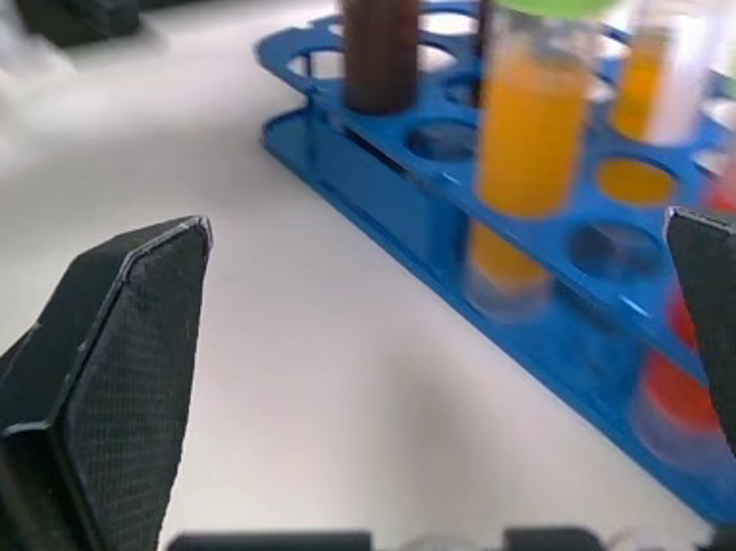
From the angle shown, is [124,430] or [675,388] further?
[675,388]

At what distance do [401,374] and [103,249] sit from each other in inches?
5.99

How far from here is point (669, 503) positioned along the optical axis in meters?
0.198

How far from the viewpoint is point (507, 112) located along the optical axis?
0.648 feet

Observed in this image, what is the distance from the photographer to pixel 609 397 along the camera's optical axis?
0.698ft

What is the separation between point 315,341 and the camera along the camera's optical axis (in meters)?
0.238

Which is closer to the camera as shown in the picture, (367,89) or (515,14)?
(515,14)

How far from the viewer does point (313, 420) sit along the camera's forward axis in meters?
0.216

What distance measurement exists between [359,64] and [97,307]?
18.8 centimetres

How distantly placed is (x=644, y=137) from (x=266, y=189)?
13.9cm

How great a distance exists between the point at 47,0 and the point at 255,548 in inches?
6.78

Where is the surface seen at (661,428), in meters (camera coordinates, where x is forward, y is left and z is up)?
(0.198, -0.076, -0.040)

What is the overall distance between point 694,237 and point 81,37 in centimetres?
16.2

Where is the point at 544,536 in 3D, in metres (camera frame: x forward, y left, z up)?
(0.054, -0.012, -0.018)

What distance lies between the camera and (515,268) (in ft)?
0.734

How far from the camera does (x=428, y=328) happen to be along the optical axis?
24.2cm

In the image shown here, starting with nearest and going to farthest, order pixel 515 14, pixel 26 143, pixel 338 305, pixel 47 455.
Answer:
1. pixel 47 455
2. pixel 515 14
3. pixel 338 305
4. pixel 26 143

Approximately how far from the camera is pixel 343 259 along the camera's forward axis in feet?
0.870

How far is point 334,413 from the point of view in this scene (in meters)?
0.218

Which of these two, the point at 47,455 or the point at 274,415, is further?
the point at 274,415

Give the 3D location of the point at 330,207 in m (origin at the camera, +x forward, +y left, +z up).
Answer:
(0.286, 0.014, 0.026)

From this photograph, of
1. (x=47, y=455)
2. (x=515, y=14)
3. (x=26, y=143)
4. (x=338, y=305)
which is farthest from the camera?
(x=26, y=143)

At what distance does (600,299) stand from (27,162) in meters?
0.234
